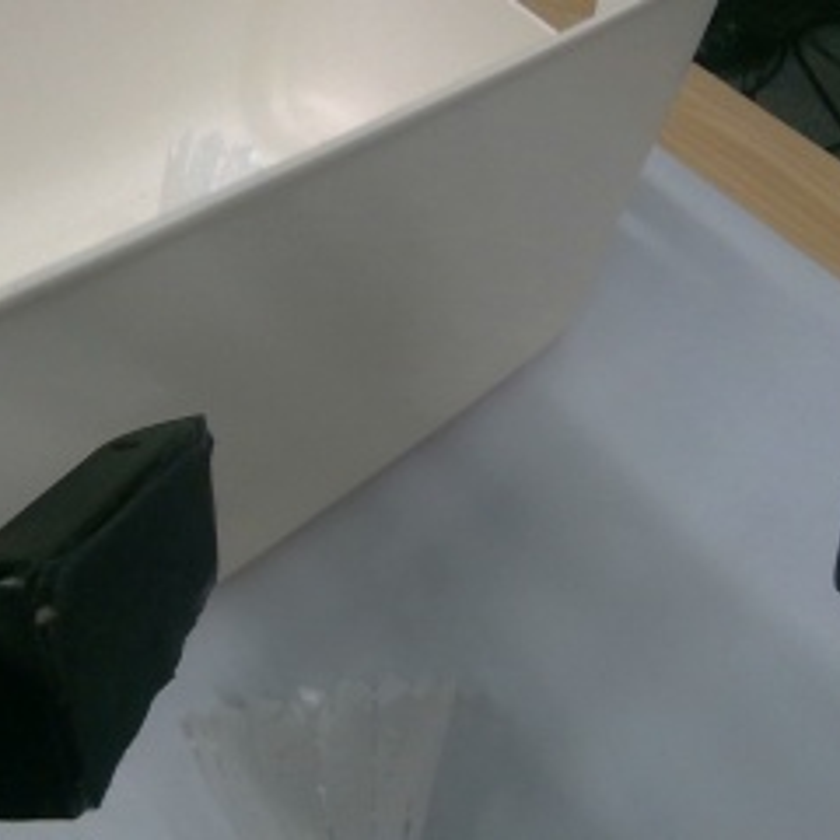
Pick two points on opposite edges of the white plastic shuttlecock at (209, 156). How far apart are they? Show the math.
Real size ~ 3.8 cm
Opposite edges: (161, 181), (243, 140)
Apparent size = sqrt((243 - 161)**2 + (181 - 140)**2) = 92 px
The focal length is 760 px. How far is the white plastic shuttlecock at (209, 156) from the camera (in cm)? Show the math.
Depth = focal length * real size / apparent size = 760 * 3.8 / 92 = 31.4 cm
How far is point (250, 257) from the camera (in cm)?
11.1
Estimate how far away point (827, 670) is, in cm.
22.9
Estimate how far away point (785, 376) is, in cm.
28.4
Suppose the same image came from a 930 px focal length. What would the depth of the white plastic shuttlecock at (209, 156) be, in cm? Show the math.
Depth = focal length * real size / apparent size = 930 * 3.8 / 92 = 38.4 cm
